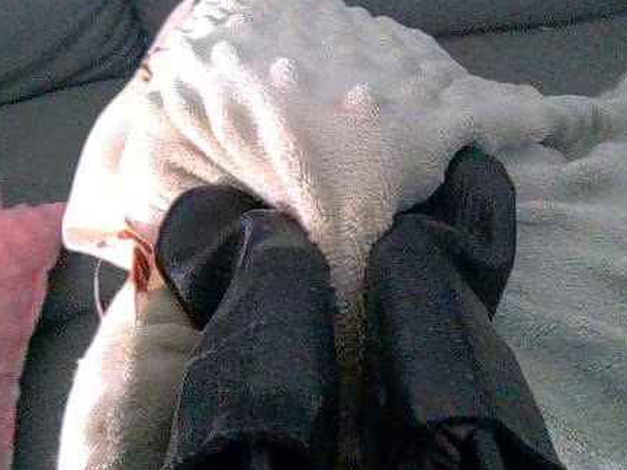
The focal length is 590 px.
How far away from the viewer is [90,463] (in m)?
0.075

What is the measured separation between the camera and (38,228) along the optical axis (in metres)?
0.426

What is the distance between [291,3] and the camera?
0.551ft

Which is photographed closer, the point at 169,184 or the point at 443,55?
the point at 169,184

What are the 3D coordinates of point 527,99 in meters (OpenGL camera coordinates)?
(0.049, 0.031, -0.134)

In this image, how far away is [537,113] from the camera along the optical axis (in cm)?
13.2

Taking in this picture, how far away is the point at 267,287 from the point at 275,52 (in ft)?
0.225

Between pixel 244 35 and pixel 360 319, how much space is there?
8.1 centimetres

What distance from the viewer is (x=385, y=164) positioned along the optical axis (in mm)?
92

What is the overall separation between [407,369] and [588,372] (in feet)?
0.150

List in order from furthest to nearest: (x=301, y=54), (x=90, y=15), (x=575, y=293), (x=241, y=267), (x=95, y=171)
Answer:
(x=90, y=15) > (x=95, y=171) > (x=301, y=54) > (x=575, y=293) > (x=241, y=267)

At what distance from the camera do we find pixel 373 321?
0.070 meters

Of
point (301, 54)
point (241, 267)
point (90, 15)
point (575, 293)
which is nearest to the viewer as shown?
point (241, 267)

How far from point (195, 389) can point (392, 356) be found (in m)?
0.021

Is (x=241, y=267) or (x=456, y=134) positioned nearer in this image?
(x=241, y=267)

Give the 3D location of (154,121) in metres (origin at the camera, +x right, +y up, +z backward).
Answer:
(-0.033, 0.024, -0.121)

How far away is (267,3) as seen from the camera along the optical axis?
16.5 centimetres

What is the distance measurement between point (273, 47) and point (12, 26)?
550 millimetres

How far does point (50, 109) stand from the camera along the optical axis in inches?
22.90

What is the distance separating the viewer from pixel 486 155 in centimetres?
10.1

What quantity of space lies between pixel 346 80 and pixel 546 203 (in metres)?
0.046

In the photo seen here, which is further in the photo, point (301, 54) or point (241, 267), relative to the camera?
point (301, 54)

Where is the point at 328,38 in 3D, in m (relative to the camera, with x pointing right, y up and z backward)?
(0.004, 0.048, -0.141)
